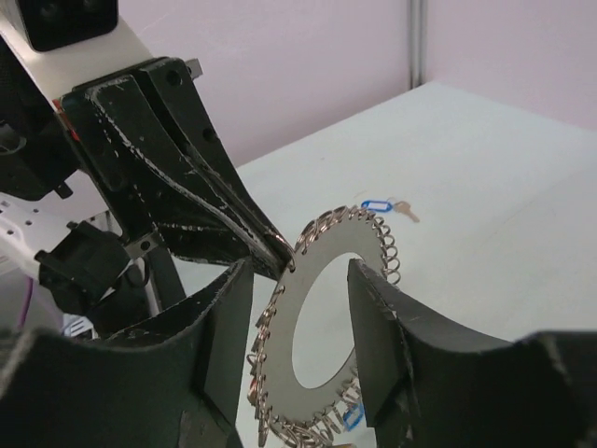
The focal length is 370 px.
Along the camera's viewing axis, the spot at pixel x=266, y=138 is 0.794 m out.
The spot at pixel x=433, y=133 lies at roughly 0.693 m from the camera.
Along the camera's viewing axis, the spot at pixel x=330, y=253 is 0.201 m out.
